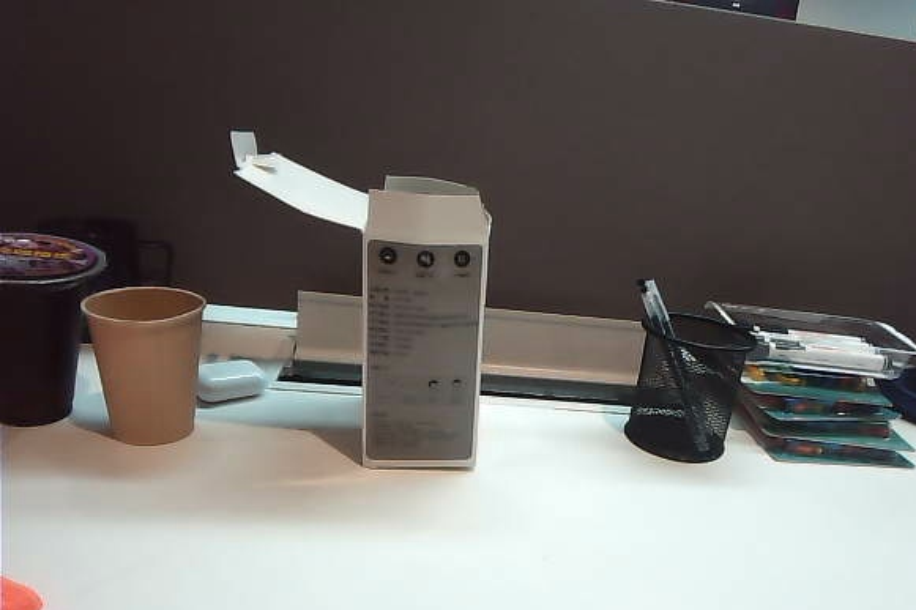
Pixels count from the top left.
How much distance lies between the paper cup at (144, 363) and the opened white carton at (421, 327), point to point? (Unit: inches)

The distance is about 7.1 in.

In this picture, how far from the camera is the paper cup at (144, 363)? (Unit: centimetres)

I'd say 46.7 cm.

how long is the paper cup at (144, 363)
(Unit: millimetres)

Probably 110 mm.

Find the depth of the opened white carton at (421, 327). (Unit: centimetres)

Looks like 46.4 cm.

